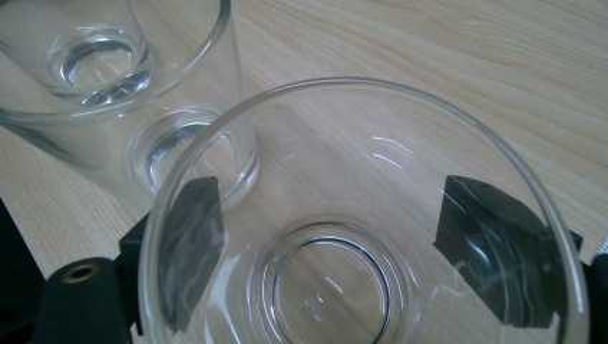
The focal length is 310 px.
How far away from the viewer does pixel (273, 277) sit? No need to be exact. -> Approximately 12cm.
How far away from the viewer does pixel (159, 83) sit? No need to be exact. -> Approximately 19cm.
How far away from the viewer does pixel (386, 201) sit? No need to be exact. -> Approximately 14cm.
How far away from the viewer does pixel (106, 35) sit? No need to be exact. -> Approximately 20cm.
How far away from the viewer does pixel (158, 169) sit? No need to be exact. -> Approximately 16cm.
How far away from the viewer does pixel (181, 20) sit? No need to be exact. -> Approximately 22cm.
